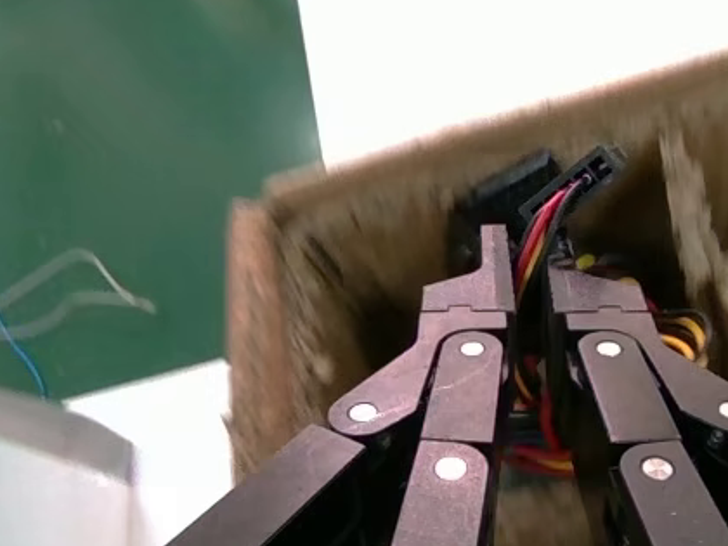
The distance from the camera to the point at (x=137, y=63) is 1.69 m.
The estimated depth of the point at (x=215, y=87) from the camera is 1.58 m.
The estimated distance from the point at (x=243, y=104) to the point at (x=137, y=63) is 0.32 m.
The range from the camera to the point at (x=245, y=110) is 1.52 m.
The distance separating the point at (x=215, y=87) and the point at (x=129, y=177) is roughly 0.25 m.
The picture puts the point at (x=243, y=104) at a depth of 1.53 m.
The estimated depth of the point at (x=129, y=177) from the camera is 1.54 m.
